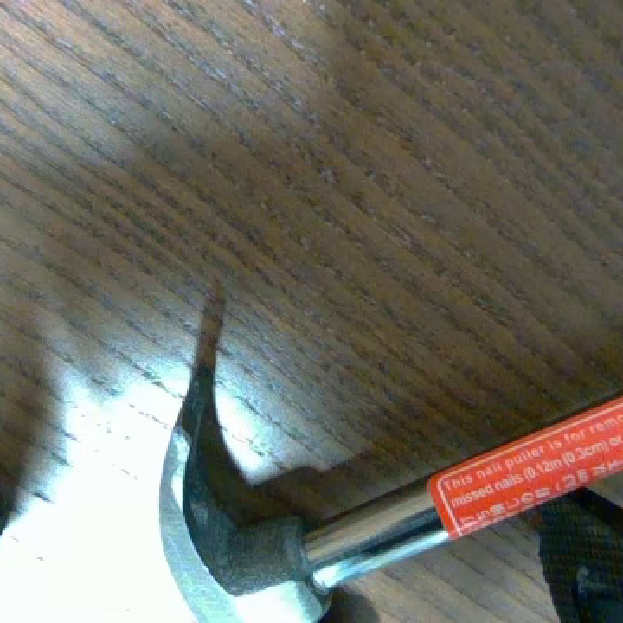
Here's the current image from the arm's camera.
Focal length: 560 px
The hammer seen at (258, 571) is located 0.011 metres from the end effector's fingertips.
